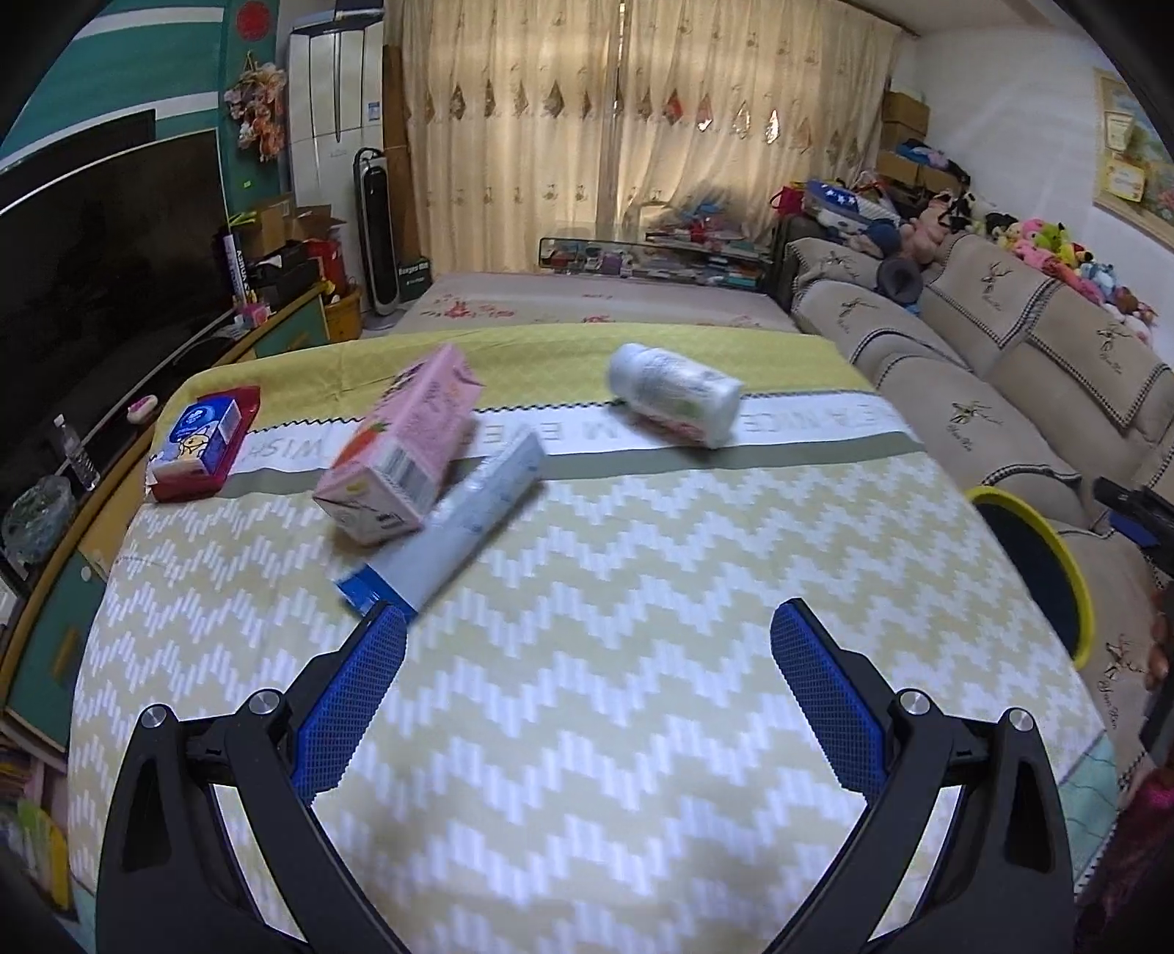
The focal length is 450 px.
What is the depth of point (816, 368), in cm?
34.6
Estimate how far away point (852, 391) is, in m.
0.330
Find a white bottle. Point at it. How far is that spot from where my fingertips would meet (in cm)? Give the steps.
Where the fingertips would meet: pixel (581, 602), depth ≈ 13.1 cm
White bottle: pixel (670, 389), depth ≈ 26.9 cm
Ahead = object depth − fingertip depth = 26.9 − 13.1 = 13.8 cm
Right of the fingertips ≈ 5.4 cm
Down from the fingertips ≈ -9.3 cm
Distance = √(ahead² + right² + down²) = √(13.8² + 5.4² + (-9.3)²) = 17.5 cm
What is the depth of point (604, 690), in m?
0.166
